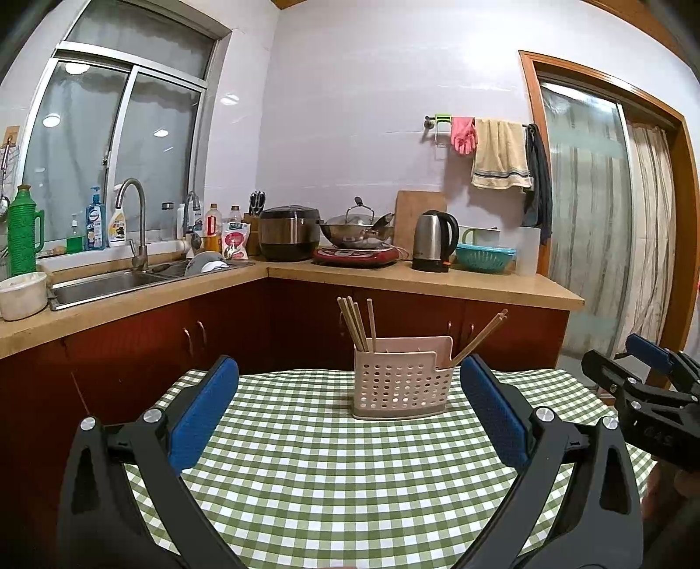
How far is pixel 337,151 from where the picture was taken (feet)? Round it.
The camera is 5 feet from pixel 337,151.

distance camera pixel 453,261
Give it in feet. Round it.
4 feet.

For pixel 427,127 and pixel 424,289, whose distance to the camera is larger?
Pixel 427,127, by depth.

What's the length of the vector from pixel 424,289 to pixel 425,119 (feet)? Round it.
Around 3 feet, point to point.

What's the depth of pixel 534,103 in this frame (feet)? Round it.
Looks like 3 feet.

